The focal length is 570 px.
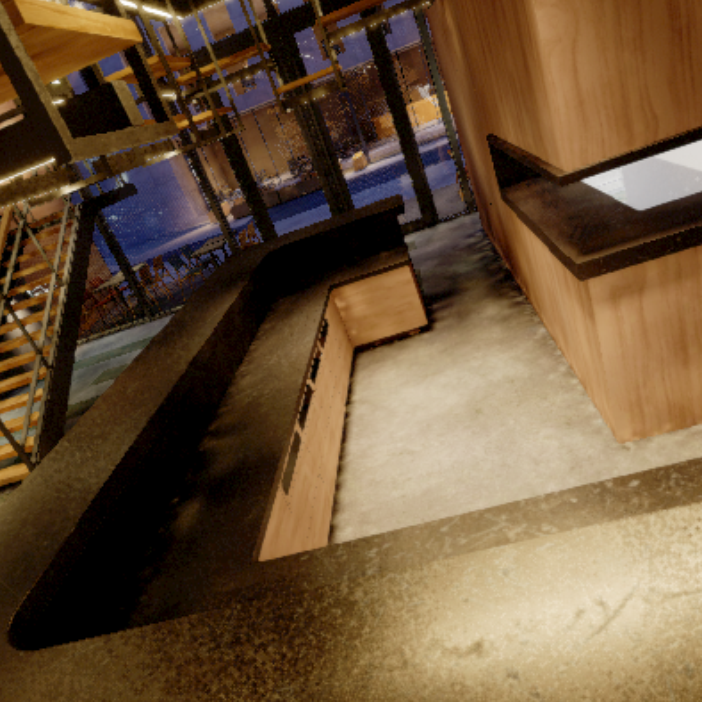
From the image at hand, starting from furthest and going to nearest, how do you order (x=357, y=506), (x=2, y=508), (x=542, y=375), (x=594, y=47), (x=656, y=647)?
(x=542, y=375) > (x=357, y=506) > (x=2, y=508) > (x=594, y=47) > (x=656, y=647)

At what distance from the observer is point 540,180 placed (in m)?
4.63

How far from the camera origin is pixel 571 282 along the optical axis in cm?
337

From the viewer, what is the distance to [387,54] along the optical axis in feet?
27.7

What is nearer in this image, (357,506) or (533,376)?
(357,506)

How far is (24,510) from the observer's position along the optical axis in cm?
260

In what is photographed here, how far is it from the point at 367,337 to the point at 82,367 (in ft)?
18.7

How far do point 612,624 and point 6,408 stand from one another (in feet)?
22.3

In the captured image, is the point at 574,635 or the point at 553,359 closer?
the point at 574,635

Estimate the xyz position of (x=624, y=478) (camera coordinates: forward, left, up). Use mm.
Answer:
(2039, -990, -462)

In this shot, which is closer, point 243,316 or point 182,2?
point 243,316

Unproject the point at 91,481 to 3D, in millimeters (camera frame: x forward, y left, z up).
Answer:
(2618, 1183, -602)

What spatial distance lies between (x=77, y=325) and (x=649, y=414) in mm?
6345

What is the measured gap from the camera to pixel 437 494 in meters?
3.55

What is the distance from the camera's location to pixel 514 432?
3.83 m

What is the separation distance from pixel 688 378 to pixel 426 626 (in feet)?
8.41

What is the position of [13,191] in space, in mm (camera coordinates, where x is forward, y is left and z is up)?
(2467, 1440, 679)

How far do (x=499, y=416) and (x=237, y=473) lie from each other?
1.96m

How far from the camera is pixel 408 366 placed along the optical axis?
17.2 ft

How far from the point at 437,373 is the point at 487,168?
2245 mm

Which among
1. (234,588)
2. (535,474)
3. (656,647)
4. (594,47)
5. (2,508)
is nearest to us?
(656,647)

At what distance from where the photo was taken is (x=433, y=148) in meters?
21.0

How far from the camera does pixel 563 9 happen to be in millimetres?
2463
